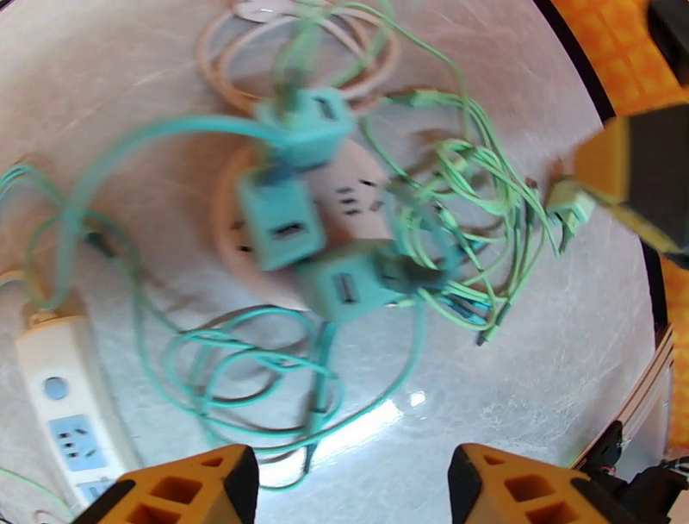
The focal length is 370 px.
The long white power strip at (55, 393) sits 17 centimeters from the gripper's fingertips.
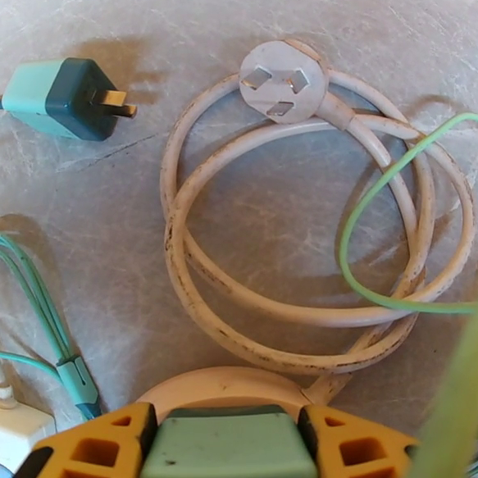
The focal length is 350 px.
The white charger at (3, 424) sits 12 centimeters from the gripper's fingertips.
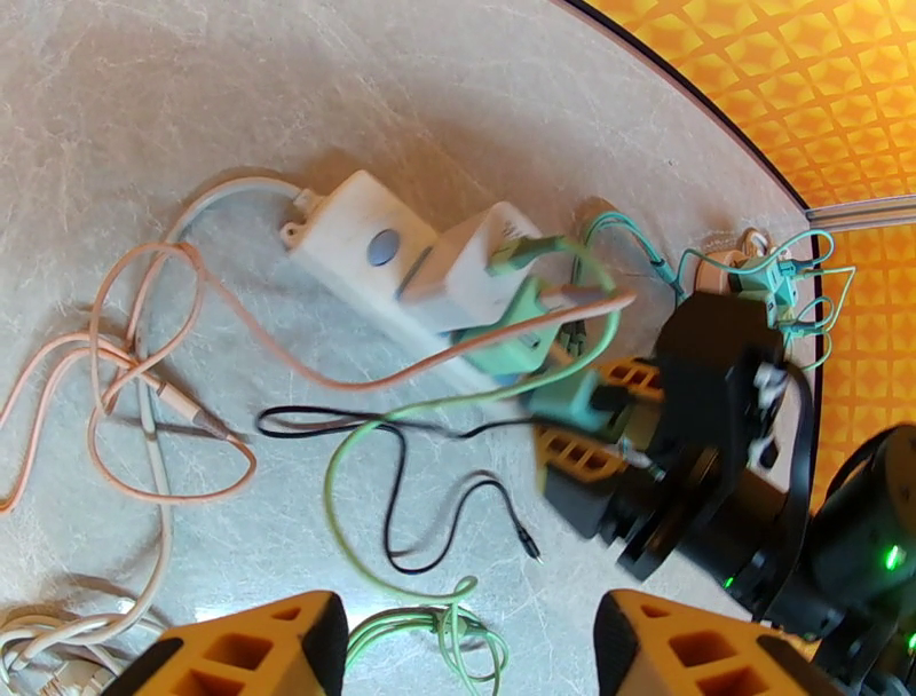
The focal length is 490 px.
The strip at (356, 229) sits 16 centimeters from the gripper's fingertips.
